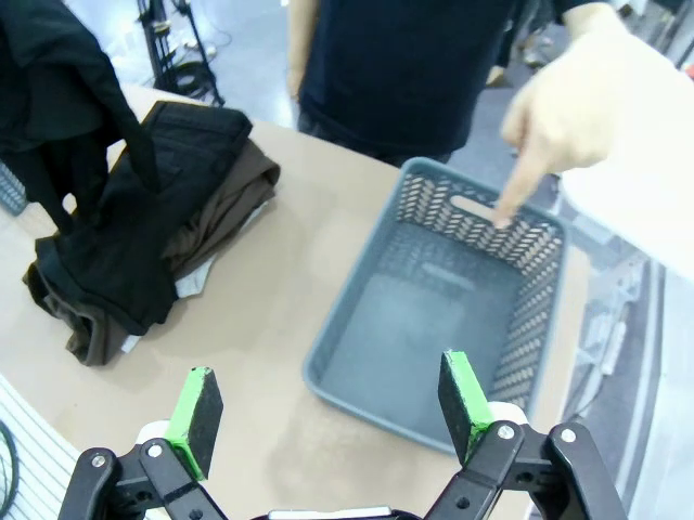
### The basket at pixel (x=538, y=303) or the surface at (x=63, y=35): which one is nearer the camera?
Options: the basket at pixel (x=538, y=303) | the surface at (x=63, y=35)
the surface at (x=63, y=35)

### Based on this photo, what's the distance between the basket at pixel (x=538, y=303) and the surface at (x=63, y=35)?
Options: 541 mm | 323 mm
541 mm

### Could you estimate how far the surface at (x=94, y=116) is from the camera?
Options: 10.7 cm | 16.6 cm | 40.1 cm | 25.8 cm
25.8 cm

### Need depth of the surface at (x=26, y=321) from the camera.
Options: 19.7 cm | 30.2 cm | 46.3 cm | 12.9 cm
46.3 cm

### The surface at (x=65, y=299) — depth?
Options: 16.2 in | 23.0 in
16.2 in

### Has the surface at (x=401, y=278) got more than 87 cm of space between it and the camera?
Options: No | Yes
No

